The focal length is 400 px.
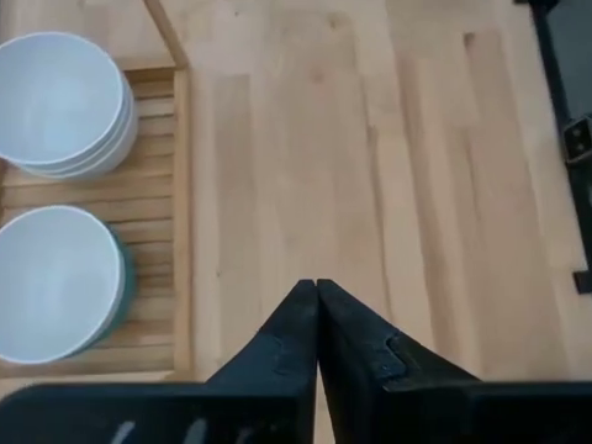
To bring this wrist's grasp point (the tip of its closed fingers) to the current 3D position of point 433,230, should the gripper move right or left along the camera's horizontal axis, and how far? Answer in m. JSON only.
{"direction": "right", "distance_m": 0.153}

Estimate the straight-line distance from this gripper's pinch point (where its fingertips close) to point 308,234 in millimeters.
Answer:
361

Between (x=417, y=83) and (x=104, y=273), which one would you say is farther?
(x=417, y=83)

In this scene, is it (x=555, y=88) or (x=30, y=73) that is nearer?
(x=30, y=73)

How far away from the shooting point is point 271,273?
461mm

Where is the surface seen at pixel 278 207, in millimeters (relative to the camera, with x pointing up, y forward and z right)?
(17, 478, -22)

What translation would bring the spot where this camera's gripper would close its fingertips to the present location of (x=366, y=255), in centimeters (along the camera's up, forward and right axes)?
(-1.9, 35.5, 7.4)

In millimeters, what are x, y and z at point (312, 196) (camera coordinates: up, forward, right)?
(30, 481, 20)

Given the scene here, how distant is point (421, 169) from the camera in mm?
488

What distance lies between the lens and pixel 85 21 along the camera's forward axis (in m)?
0.539

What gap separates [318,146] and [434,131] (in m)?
0.145

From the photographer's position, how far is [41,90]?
1.442 ft

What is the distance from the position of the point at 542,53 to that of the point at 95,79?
550mm

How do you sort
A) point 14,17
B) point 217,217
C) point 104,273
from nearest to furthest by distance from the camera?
point 104,273 < point 217,217 < point 14,17

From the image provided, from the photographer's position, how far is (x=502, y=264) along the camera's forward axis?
1.513ft

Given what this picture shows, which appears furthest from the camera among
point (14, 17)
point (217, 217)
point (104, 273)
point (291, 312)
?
point (14, 17)

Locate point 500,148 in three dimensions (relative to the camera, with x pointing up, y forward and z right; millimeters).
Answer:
(90, 493, 249)

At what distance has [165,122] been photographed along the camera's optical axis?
497mm

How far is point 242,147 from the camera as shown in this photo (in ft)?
1.626

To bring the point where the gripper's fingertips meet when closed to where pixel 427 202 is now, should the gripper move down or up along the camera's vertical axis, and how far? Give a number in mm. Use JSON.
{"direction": "up", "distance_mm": 43}

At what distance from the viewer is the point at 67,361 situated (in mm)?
436

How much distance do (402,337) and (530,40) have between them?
599 mm

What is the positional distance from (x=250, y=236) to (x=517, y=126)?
35.5cm

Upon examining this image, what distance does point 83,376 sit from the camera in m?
0.426

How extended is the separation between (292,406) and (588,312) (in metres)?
0.534

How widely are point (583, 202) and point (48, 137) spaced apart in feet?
2.029
